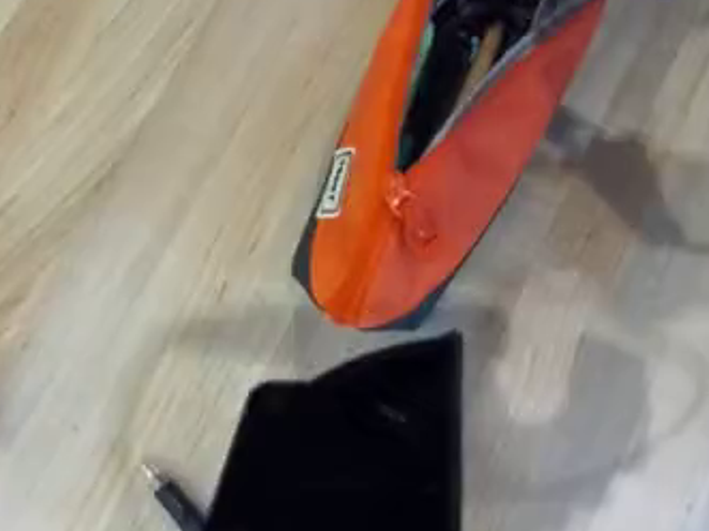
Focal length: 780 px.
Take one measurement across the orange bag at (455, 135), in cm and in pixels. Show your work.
Actual size: about 8.8 cm
Edges: (360, 88), (521, 169)
Size in pixels = sqrt((521 - 360)^2 + (169 - 88)^2) = 180 px
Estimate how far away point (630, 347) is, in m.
0.445
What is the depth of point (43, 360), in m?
0.408
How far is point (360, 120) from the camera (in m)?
0.371
